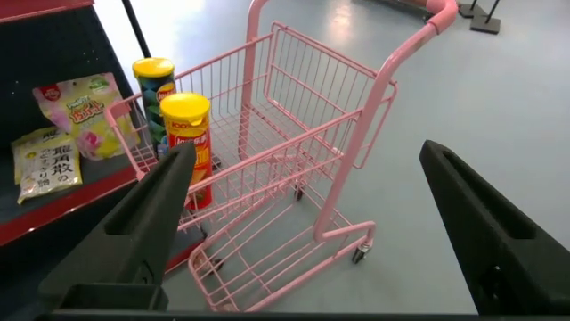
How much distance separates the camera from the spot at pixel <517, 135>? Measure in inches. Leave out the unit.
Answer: 66.4
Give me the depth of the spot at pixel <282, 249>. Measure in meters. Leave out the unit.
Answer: 1.118
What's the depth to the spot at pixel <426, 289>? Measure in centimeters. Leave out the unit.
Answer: 106.8
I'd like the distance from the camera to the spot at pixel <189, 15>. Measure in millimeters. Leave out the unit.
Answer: 2662
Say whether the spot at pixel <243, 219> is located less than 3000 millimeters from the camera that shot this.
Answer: Yes
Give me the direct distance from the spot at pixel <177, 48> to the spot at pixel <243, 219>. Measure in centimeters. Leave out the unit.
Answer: 173.6
